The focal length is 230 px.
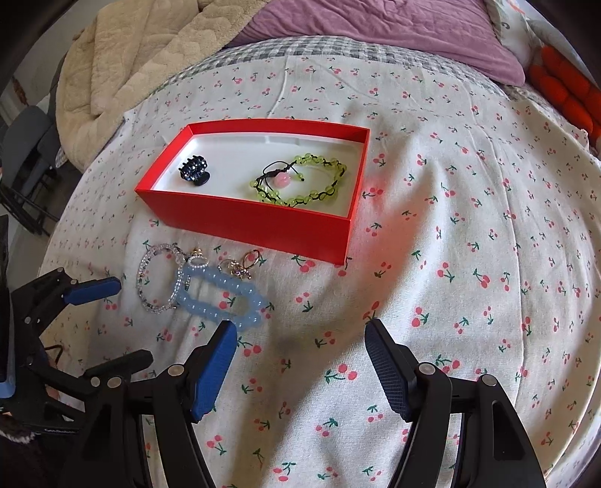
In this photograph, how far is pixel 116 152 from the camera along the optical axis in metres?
0.316

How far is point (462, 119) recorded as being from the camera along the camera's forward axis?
207mm

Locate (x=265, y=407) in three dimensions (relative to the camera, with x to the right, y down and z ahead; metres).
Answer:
(-0.024, 0.098, 0.135)

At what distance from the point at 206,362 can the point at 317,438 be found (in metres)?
0.090

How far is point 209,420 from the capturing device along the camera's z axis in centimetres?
12.9

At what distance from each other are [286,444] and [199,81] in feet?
1.641

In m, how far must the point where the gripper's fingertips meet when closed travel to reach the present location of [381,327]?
0.045

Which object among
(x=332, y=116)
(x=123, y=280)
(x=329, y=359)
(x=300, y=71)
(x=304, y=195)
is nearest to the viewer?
(x=329, y=359)

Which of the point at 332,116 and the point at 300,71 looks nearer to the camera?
the point at 332,116

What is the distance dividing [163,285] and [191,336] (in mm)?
56

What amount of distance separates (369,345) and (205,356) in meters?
0.079

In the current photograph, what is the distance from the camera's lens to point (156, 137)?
10.40 inches

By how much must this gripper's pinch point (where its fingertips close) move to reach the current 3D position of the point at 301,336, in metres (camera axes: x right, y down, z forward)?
(-0.001, 0.012, 0.022)

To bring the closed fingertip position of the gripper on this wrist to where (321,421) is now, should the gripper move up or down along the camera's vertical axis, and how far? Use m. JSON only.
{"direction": "down", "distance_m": 0.059}

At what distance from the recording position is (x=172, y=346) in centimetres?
15.7

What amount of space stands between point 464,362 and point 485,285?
0.064 meters

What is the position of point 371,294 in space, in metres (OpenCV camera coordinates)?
(0.047, 0.021, 0.150)

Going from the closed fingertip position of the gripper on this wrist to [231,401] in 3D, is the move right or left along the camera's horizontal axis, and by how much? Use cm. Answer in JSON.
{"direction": "left", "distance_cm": 5.0}

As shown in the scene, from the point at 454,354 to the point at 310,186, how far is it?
15.8 cm

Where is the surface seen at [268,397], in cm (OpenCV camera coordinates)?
(-2.2, 9.1, 13.8)

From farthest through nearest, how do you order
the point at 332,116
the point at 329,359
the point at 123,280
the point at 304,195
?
the point at 332,116
the point at 123,280
the point at 304,195
the point at 329,359

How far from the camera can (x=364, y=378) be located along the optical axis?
130mm

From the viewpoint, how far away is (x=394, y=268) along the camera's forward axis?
0.495 feet

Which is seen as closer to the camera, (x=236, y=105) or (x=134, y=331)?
(x=134, y=331)

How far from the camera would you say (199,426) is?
12.7cm

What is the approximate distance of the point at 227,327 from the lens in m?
0.108

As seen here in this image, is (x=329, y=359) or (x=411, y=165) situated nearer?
(x=329, y=359)
